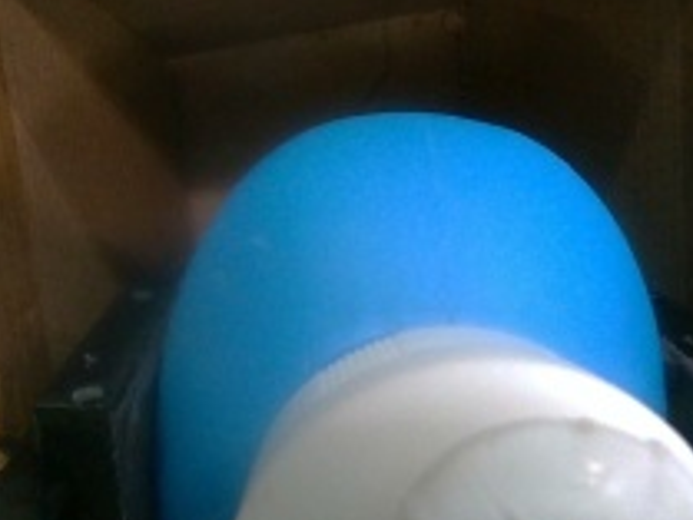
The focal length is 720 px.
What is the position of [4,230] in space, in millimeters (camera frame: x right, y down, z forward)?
(-42, -4, 86)

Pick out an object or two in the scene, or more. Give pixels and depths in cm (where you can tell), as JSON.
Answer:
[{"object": "bottle", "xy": [409, 379]}, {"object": "box", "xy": [24, 213], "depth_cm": 8.7}]

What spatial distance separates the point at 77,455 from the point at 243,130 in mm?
180

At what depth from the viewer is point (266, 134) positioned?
23.5cm

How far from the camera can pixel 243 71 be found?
0.232 m

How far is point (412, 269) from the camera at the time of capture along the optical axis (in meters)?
0.070

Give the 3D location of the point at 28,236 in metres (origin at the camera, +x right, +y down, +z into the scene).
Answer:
(-0.037, -0.003, 0.081)

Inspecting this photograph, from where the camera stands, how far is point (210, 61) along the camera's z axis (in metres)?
0.231

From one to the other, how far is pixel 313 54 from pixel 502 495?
0.654ft

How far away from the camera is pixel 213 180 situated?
0.776 feet

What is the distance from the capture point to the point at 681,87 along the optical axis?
10.5 cm

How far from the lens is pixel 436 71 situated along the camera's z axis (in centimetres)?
23.5

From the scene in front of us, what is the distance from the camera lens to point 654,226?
0.099m

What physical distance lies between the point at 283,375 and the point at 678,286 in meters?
0.056
